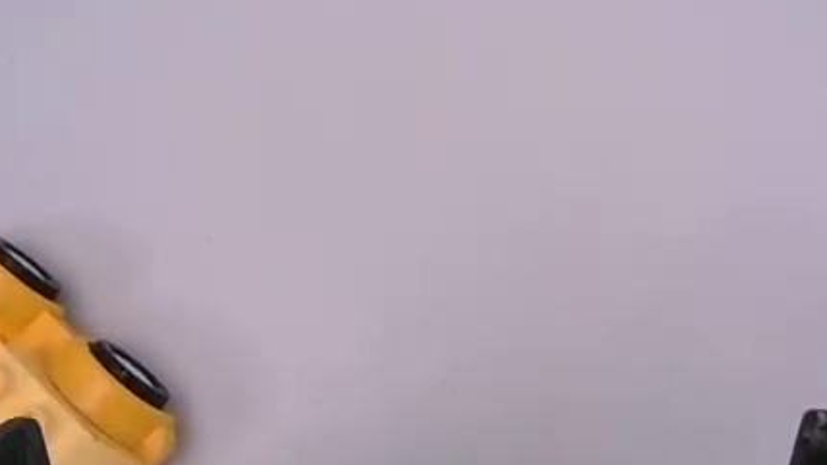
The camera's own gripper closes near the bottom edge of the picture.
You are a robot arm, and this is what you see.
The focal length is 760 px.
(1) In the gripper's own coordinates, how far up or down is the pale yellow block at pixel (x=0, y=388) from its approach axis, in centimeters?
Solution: 5.7 centimeters down
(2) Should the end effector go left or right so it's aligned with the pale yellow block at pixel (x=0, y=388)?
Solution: left
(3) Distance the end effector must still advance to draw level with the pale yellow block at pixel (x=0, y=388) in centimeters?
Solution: 7.6 centimeters
